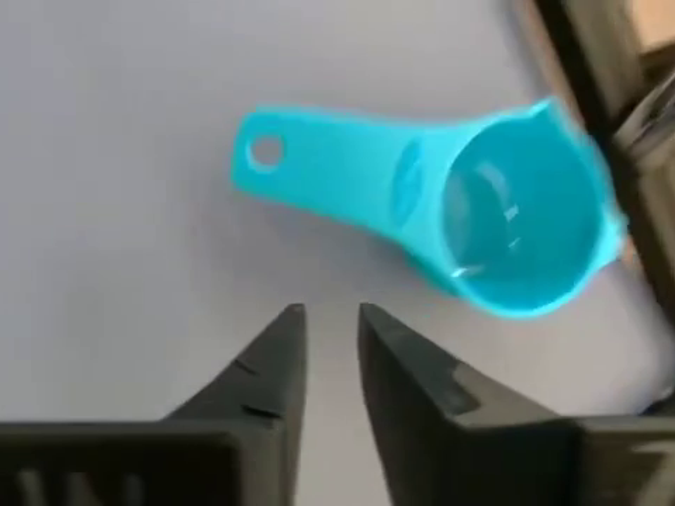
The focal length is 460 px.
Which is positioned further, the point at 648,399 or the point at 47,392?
the point at 648,399

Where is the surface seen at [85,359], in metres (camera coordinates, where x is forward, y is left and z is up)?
(0.151, 0.087, -0.037)

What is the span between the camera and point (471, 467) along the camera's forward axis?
57 millimetres

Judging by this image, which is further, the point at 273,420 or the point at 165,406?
the point at 165,406

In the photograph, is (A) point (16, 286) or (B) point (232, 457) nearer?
(B) point (232, 457)

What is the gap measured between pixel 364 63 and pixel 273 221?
7.2cm

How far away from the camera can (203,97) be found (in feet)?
0.53

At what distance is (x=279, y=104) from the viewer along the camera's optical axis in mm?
170

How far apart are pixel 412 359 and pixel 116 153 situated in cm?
12.6

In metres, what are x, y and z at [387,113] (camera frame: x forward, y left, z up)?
(0.187, -0.020, 0.056)

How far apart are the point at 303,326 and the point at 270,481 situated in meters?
0.05

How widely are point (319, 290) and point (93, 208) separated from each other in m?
0.09

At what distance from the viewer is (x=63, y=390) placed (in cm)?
14.8

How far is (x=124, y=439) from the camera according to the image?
0.109 ft

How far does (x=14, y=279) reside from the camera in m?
0.14

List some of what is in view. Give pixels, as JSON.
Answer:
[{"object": "light blue cup", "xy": [471, 198]}]

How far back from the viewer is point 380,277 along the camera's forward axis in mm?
189

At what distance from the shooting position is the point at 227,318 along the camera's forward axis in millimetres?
168
